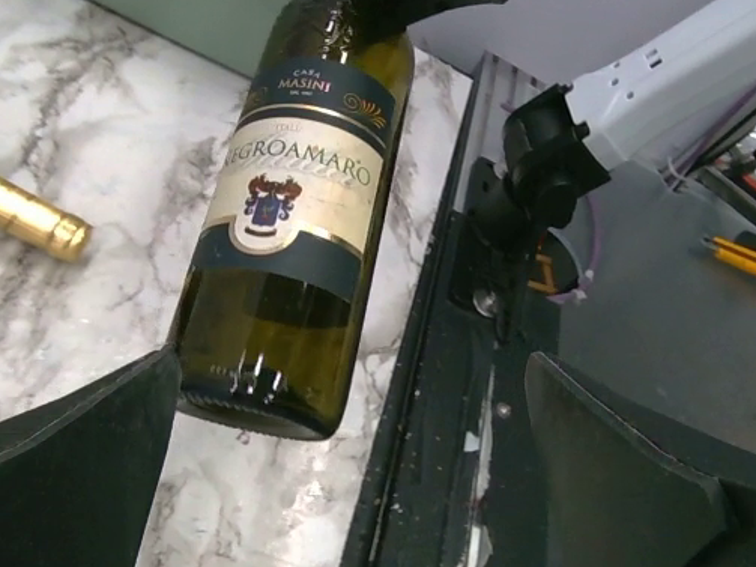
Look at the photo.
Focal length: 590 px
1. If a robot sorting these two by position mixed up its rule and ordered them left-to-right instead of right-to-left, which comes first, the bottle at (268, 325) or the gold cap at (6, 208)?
The gold cap.
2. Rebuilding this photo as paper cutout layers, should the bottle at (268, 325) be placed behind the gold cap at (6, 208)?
No.
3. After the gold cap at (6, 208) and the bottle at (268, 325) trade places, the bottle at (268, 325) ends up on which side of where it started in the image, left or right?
Left.
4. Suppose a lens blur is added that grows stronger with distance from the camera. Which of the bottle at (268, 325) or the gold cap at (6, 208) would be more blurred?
The gold cap.
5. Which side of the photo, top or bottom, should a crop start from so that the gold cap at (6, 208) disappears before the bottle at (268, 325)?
Top.
